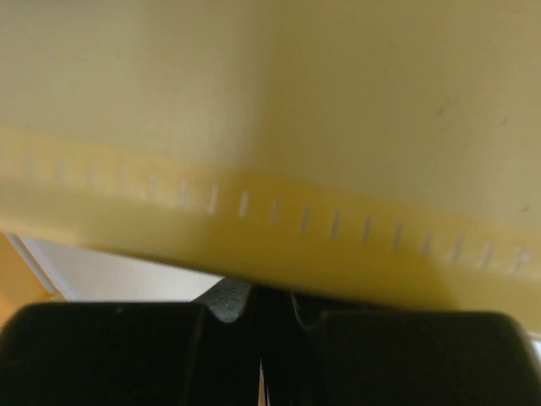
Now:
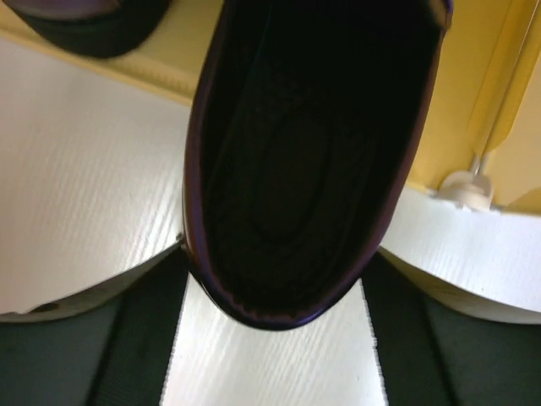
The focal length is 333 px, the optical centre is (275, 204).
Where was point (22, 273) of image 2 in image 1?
[92, 265]
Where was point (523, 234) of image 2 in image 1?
out of view
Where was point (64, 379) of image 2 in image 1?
on the gripper
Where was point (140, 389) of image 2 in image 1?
on the gripper
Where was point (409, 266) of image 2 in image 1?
on the gripper
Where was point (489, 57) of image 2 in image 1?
out of view
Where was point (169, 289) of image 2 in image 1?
on the gripper
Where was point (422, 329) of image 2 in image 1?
on the gripper
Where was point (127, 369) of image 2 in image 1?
on the gripper
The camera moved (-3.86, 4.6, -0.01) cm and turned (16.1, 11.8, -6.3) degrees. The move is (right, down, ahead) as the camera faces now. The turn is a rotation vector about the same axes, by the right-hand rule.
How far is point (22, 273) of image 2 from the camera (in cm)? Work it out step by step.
Same point in image 1: (92, 265)
Lens distortion: small
Corrected for the turn = (92, 265) rotated by (-16.1, -11.8, 6.3) degrees = (-50, 358)
Parallax in y = 358 − 273 = 85 px
Pixels from centre = 358 − 204 = 154 px
Depth = (focal length × move down − pixels from centre × move ahead) ÷ parallax = (333 × 4.6 − 154 × (-0.01)) ÷ 85 = (1531.8 − (-1.54)) ÷ 85 = 1533.34 ÷ 85 = 18.0 cm
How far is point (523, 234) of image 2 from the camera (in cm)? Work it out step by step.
Same point in image 1: out of view, so can't triangulate
Depth by eye ≈ 21.8 cm
